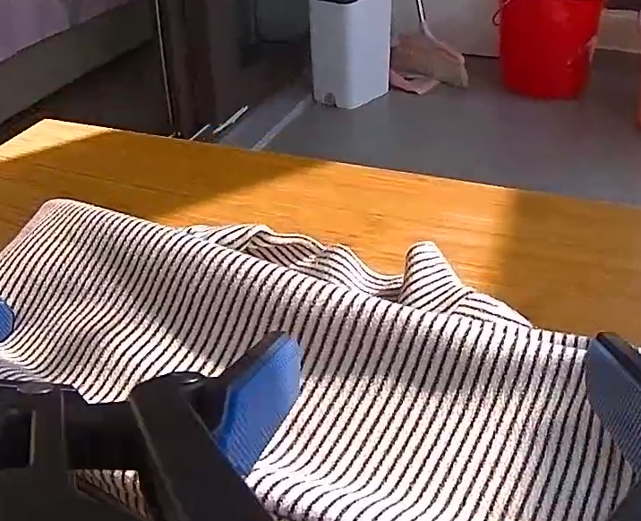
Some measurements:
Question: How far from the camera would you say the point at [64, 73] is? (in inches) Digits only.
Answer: 70.3

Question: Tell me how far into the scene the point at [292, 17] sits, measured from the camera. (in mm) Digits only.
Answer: 1846

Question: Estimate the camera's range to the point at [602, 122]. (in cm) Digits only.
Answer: 135.9

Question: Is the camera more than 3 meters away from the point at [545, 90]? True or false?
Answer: false

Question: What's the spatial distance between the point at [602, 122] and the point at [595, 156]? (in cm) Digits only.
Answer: 16.1

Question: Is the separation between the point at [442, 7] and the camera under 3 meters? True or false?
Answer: true

